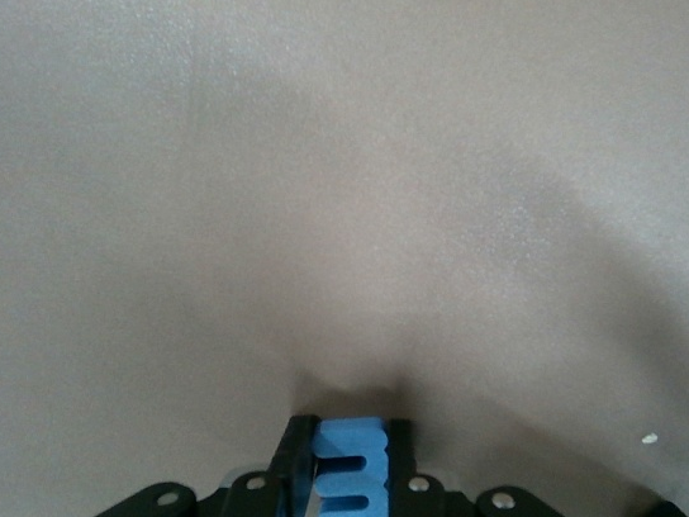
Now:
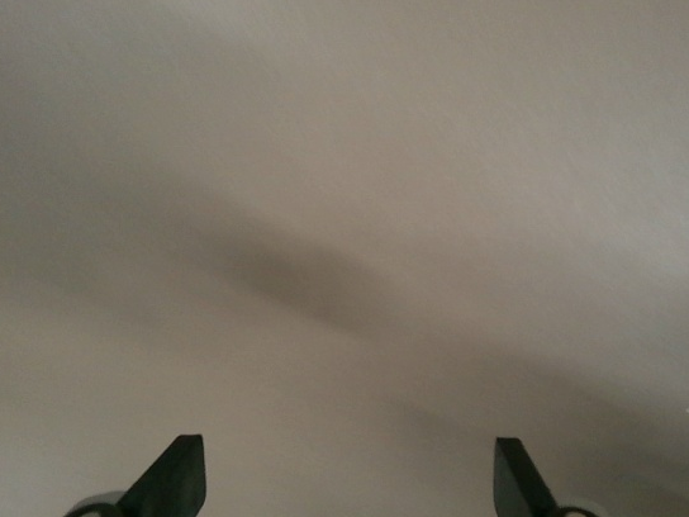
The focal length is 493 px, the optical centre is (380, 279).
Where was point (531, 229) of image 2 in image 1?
[401, 96]
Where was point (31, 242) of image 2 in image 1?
out of view
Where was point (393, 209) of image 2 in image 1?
[161, 31]
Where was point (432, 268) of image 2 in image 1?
[229, 147]
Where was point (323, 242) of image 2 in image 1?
[34, 79]
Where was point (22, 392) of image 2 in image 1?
out of view
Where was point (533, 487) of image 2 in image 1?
on the gripper
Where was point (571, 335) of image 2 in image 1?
[466, 294]
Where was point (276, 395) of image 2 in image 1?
out of view
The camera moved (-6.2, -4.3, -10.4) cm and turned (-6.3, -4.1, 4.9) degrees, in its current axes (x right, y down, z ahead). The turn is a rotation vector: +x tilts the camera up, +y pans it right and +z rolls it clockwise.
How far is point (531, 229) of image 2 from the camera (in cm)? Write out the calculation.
Match in image 1: (401, 96)
Lens distortion: small
Without the rotation = (401, 96) rotated by (6.3, 4.1, -4.9) degrees = (419, 28)
Parallax in y = 28 - 229 = -201 px
Pixels from centre = 28 - 279 = -251 px
Depth = (focal length * move down - pixels from centre * move ahead) / parallax = (493 * (-4.3) - (-251) * (-10.4)) / (-201) = (-2119.9 - 2610.4) / (-201) = -4730.3 / (-201) = 23.5 cm
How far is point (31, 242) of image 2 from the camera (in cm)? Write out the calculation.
Match in image 1: out of view, so can't triangulate
Depth by eye ≈ 23.4 cm
